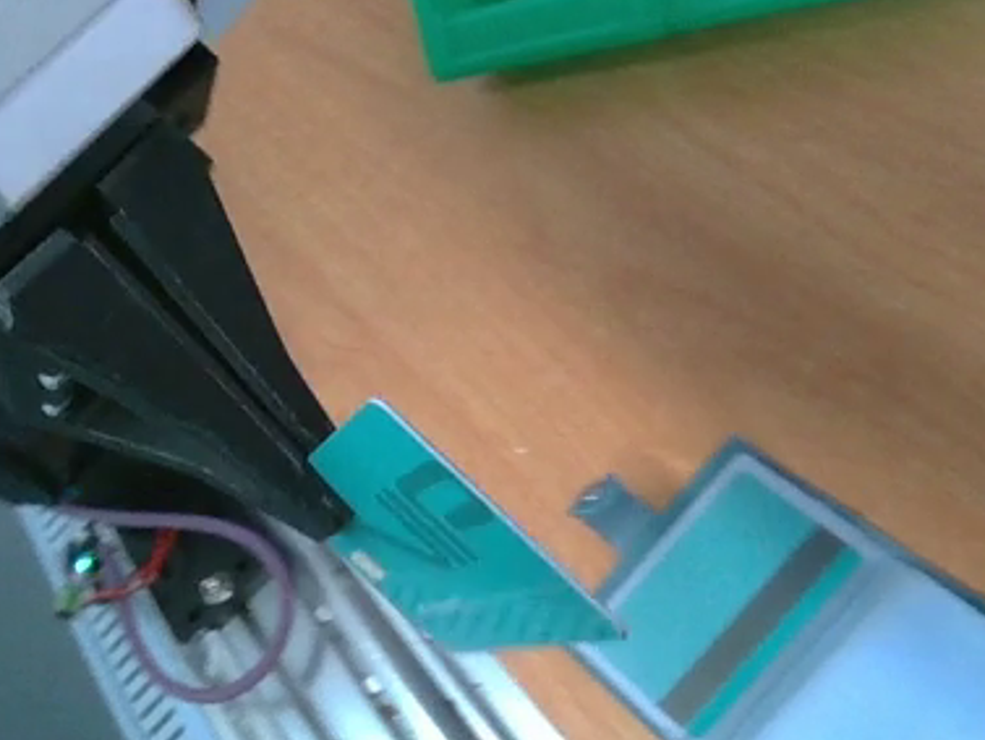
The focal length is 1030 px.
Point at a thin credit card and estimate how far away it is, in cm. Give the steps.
Pixel: (427, 539)
Edges: (325, 442), (540, 644)
Span in the image = √((540 - 325)² + (644 - 442)²) = 295 px
Actual span ≈ 5.2 cm
Distance = focal length × actual span / span in the image = 1030 × 5.2 / 295 = 18.2 cm
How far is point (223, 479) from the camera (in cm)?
20.5
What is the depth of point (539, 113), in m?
0.494
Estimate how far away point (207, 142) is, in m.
0.629
